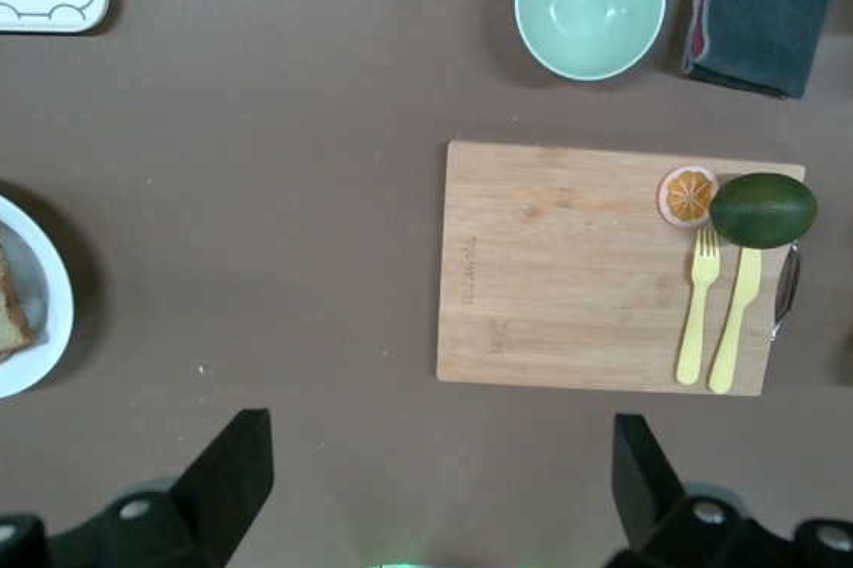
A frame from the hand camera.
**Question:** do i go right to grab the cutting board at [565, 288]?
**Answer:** Yes

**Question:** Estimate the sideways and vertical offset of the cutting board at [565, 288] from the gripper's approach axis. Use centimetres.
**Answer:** 9.0 to the right, 5.7 down

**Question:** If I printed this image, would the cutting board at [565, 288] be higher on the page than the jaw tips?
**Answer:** Yes

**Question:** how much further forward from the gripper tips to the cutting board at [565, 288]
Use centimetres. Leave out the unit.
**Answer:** 39.4

